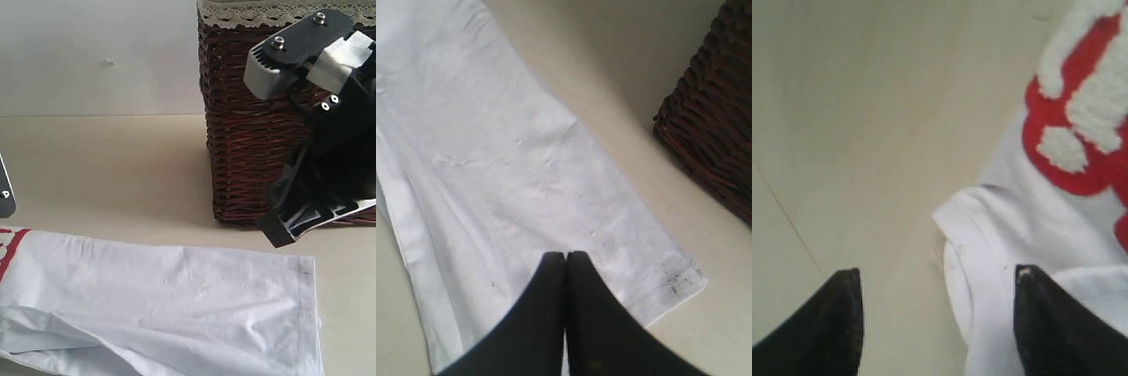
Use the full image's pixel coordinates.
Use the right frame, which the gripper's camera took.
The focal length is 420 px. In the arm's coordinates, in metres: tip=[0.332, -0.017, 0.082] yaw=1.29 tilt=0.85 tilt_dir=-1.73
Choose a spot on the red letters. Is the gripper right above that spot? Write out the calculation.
Red letters: at (1120, 112)
Where the gripper would land: (1082, 210)
Offset right in the picture ~ 0.011 m
Offset up in the picture ~ 0.045 m
Picture right, in the arm's axes = (cos(yaw), sin(yaw)) = (cos(1.29), sin(1.29)) = (0.277, 0.961)
Picture up, in the arm's axes = (-sin(yaw), cos(yaw)) = (-0.961, 0.277)
Move = offset right * picture right + offset up * picture up = 0.011 * (0.277, 0.961) + 0.045 * (-0.961, 0.277) = (-0.040, 0.023) m
New position = tip + move = (0.332, -0.017) + (-0.040, 0.023) = (0.292, 0.006) m
Distance to move = sqrt((-0.040)**2 + 0.023**2) = 0.046 m
Lined up (within 0.02 m)? 0.046 >= 0.02, so no
